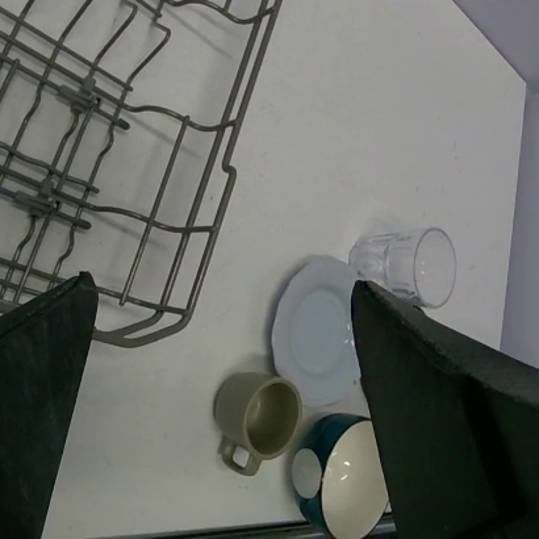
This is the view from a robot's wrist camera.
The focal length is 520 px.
How far are the tips of the gripper jaws from the dish rack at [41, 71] (centimeters)? about 28.3 cm
would 10 cm of forward travel leave the gripper short of the bowl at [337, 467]
Yes or no? no
How far is the pale blue plate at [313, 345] beyond where the jaws currently end, along the gripper axis (centimeters)? about 16.3 cm
How much lateral travel brings the tool tip in line with the pale blue plate (centimeters)? right 7.7 cm
Which way is the bowl from the gripper, left or right? right
